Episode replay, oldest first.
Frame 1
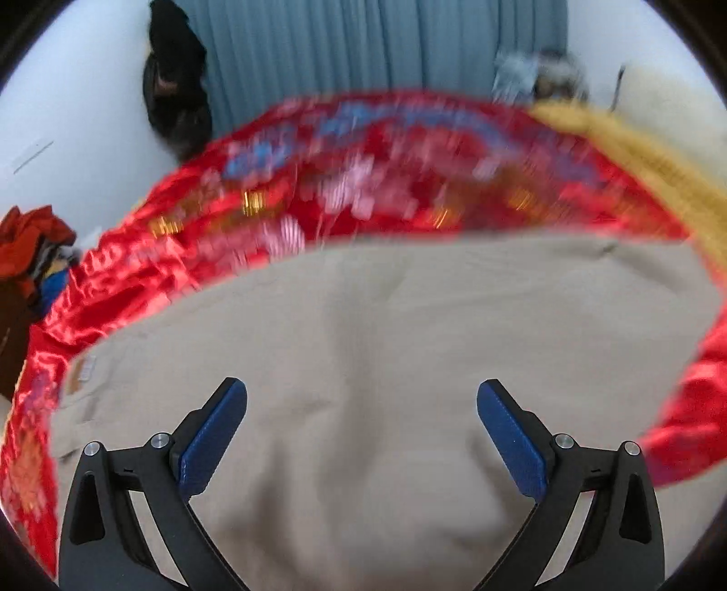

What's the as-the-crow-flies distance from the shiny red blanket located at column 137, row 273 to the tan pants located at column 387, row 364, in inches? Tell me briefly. 12.1 in
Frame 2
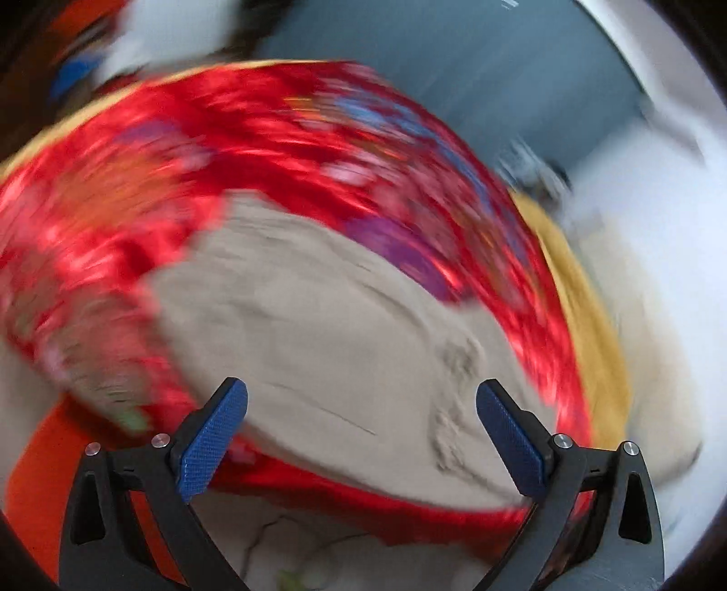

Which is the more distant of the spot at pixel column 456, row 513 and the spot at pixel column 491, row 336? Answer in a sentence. The spot at pixel column 491, row 336 is further away.
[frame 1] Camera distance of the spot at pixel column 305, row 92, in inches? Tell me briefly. Maybe 63.8 in.
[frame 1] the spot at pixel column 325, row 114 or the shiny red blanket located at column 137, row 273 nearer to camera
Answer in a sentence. That's the shiny red blanket located at column 137, row 273.
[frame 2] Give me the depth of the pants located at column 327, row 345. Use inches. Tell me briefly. Roughly 8.1 in.
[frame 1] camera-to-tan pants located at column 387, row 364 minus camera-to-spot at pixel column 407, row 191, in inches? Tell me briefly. Something like -5.9 in.
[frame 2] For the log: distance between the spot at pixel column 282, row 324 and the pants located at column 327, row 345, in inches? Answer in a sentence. It comes to 1.5 in.
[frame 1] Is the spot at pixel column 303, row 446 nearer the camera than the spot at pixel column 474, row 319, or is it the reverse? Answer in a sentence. The spot at pixel column 303, row 446 is nearer.
